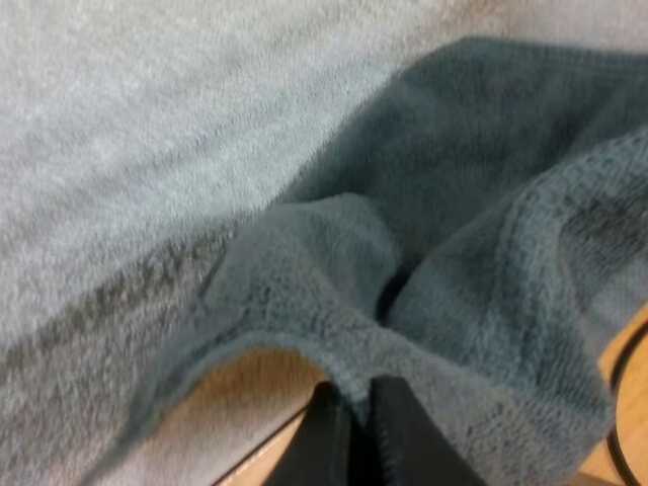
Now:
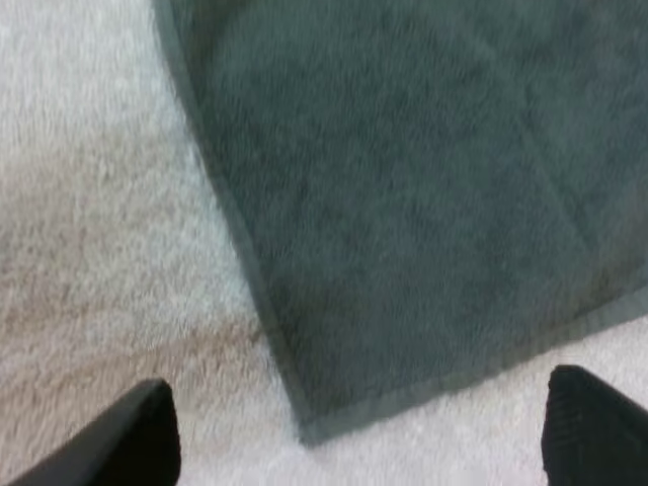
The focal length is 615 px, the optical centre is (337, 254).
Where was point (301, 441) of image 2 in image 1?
out of view
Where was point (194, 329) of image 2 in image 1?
out of view
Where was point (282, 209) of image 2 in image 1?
out of view
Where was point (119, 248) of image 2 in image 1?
out of view
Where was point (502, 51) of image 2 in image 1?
out of view
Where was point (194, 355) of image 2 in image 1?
out of view
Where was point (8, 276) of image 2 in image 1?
out of view
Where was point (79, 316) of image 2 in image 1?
out of view
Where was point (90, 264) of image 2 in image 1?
out of view
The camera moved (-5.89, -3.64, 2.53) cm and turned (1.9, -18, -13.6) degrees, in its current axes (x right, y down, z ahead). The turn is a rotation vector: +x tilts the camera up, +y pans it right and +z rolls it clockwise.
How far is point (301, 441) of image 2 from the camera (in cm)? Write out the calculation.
Same point in image 1: out of view, so can't triangulate
Depth ≈ 27.7 cm
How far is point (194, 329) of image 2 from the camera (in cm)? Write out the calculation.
Same point in image 1: out of view, so can't triangulate
Depth ≈ 27.1 cm
